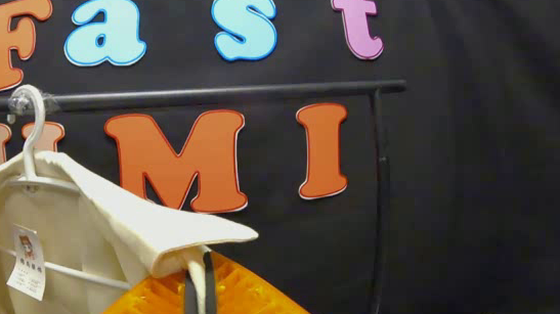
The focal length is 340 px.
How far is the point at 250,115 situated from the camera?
915 millimetres

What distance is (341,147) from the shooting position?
1019mm

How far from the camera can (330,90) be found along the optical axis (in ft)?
1.286

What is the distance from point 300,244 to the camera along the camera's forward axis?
99.9 cm

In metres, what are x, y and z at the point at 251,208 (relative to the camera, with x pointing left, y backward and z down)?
(0.077, -0.935, 0.168)

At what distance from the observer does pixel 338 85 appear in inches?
15.60

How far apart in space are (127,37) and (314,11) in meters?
0.602

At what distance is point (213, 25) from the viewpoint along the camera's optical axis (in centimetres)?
87.0

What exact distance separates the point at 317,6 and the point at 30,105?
0.962 metres

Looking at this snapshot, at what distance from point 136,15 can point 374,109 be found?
2.536ft

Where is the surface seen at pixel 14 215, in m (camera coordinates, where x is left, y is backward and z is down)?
(0.251, -0.242, 0.082)

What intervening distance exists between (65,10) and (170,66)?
0.409m

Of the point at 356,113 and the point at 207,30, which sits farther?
the point at 356,113

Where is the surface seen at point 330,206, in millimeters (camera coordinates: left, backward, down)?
(-163, -1023, 177)

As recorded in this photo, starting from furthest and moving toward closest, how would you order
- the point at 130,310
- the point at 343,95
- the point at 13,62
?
the point at 13,62 > the point at 343,95 > the point at 130,310

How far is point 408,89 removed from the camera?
3.585 ft

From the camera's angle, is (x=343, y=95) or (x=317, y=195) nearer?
(x=343, y=95)

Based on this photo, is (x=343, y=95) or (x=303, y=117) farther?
(x=303, y=117)

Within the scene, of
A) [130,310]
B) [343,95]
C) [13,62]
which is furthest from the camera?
[13,62]

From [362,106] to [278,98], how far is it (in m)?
0.733

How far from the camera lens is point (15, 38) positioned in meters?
0.678

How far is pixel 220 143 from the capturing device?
2.918 feet

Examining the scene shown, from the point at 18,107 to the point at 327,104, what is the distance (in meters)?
0.867
